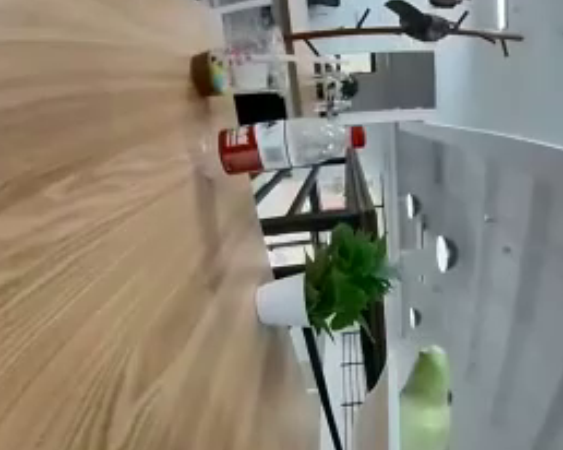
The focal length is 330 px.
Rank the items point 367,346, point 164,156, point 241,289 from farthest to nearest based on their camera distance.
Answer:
point 367,346 → point 241,289 → point 164,156

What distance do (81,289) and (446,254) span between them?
4596mm

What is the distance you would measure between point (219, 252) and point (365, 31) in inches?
46.24

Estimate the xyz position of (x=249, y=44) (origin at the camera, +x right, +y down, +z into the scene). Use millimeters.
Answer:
(-50, -238, 453)

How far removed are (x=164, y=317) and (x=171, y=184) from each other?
0.486 feet

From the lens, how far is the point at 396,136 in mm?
6607

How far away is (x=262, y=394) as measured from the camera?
21.65 inches

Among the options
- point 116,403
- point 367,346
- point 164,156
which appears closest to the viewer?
point 116,403

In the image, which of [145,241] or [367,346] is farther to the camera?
[367,346]

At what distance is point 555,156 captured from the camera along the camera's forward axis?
1.509 meters

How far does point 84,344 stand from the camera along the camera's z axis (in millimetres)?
224

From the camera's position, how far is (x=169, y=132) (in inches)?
15.87

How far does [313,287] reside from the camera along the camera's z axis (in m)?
0.569

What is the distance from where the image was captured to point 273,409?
593 millimetres

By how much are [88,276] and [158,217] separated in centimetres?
12.0

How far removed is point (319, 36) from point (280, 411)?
4.299 ft

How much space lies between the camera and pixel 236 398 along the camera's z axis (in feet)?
1.462

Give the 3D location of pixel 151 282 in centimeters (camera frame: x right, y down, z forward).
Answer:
(-12.6, 5.0, 32.5)

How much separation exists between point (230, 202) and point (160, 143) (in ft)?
0.670

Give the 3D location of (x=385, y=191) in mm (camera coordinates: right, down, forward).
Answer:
(2123, -778, 6914)

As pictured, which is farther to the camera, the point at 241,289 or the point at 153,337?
the point at 241,289

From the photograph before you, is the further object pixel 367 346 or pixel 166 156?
pixel 367 346

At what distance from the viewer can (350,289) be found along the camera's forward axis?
551 mm
